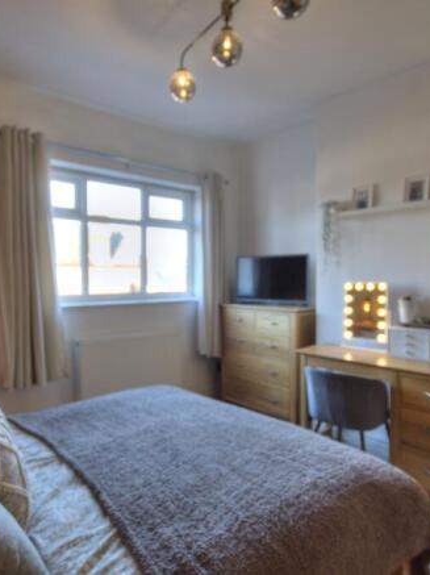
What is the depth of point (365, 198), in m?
2.569
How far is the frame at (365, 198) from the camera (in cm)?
258.4
